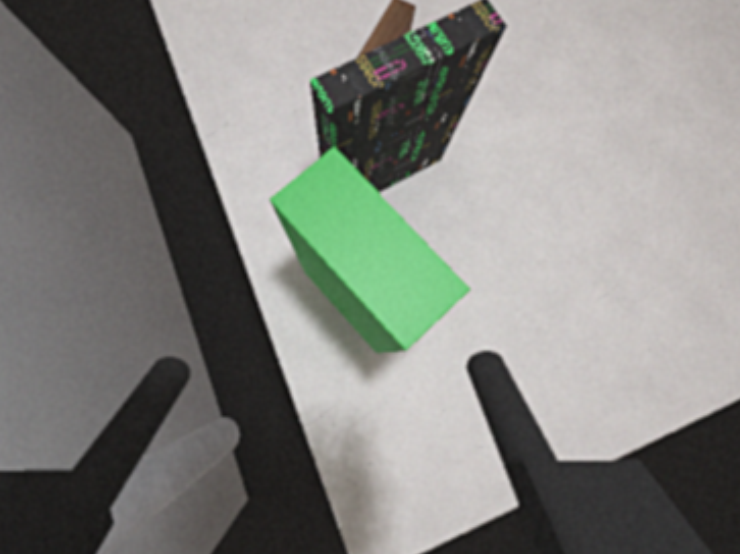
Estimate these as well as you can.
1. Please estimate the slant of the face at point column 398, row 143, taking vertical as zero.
Approx. 0°.
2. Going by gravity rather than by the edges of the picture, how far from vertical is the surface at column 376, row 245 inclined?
Approx. 90°.
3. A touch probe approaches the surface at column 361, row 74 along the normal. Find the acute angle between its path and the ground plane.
Approx. 90°.
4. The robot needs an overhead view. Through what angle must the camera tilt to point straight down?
Approx. 10°.
